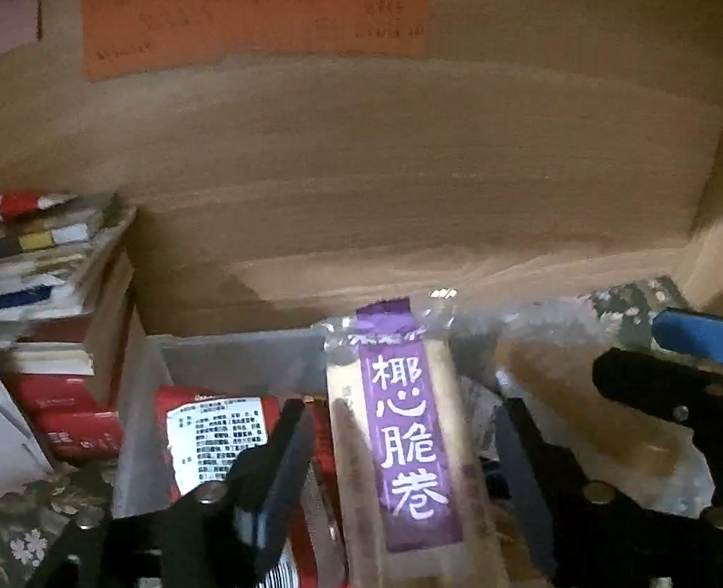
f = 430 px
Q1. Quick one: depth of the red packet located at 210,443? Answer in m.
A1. Maybe 0.144m.

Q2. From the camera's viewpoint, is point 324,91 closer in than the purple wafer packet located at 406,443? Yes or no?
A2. No

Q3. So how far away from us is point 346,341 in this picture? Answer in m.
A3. Close to 0.153m.

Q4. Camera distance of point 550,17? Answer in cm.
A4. Estimated at 22.2cm.

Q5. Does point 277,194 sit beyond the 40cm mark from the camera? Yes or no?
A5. No

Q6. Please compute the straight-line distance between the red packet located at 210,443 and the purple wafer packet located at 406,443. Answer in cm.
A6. Roughly 7.2cm.

